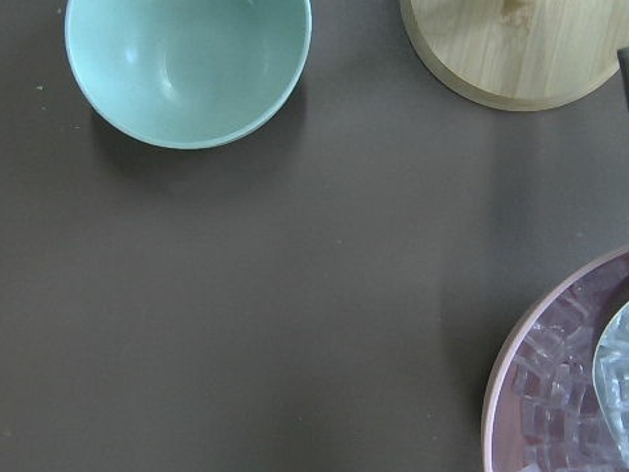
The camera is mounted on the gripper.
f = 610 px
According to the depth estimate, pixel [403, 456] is 0.368 m from the camera.
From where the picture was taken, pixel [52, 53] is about 0.395 m away.
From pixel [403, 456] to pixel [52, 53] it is 0.337 m.
